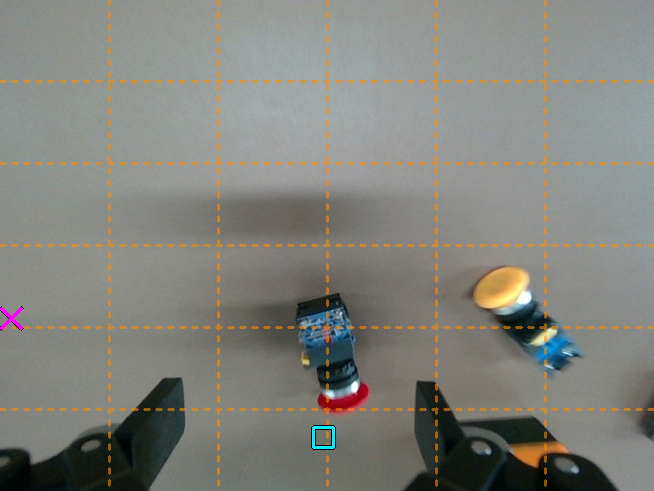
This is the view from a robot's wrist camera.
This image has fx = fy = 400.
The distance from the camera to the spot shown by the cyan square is 320 millimeters.
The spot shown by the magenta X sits 279 millimeters from the camera.
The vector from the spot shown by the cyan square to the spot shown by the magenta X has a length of 248 millimeters.
